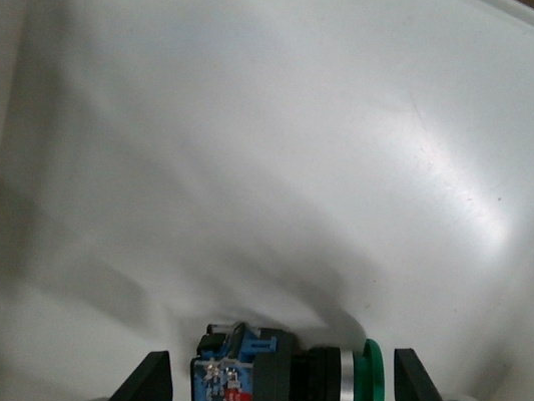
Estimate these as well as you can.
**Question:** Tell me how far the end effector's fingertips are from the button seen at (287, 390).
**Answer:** Distance is 14 mm.

